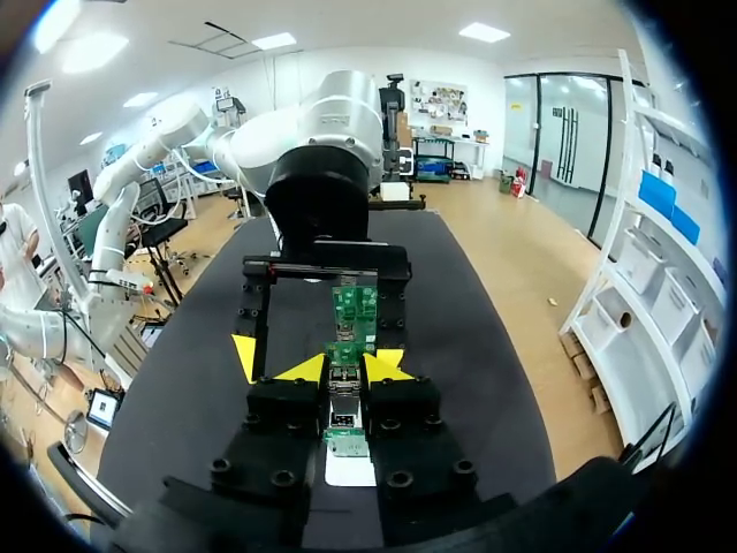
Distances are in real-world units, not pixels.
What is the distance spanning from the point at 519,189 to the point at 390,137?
7.826ft

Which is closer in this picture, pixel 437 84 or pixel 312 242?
pixel 312 242

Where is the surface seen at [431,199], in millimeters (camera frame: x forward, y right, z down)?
(2879, 982, -866)

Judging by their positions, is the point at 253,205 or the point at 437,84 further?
the point at 437,84

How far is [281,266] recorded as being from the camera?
0.194 metres

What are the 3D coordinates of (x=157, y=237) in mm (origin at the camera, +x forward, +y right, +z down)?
(1482, -1584, -247)

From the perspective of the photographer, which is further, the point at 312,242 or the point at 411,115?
the point at 411,115

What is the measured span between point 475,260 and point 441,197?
1484 millimetres

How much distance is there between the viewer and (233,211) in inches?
120.72

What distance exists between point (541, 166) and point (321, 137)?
14.371 ft

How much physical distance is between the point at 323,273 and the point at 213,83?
15.502 feet

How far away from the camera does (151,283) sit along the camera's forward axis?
548 millimetres

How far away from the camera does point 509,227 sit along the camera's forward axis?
7.283 ft

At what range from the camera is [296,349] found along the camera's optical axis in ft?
1.207

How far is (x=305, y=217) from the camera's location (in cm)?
15.8

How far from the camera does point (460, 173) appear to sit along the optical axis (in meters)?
3.550

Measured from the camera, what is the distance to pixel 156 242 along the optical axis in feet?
4.681

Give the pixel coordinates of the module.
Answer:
(343, 381)
